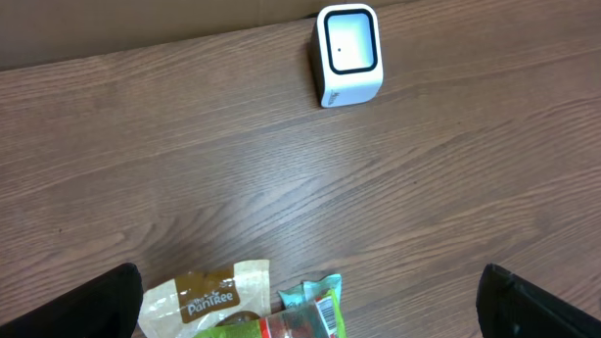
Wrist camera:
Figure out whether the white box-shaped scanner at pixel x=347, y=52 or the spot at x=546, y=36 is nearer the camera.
the white box-shaped scanner at pixel x=347, y=52
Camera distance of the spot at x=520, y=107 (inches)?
22.0 in
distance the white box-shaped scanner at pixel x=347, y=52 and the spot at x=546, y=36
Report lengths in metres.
0.454 m
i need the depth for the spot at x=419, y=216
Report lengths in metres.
0.484 m
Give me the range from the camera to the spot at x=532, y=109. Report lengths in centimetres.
56.2 cm
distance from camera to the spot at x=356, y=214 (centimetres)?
46.9 cm
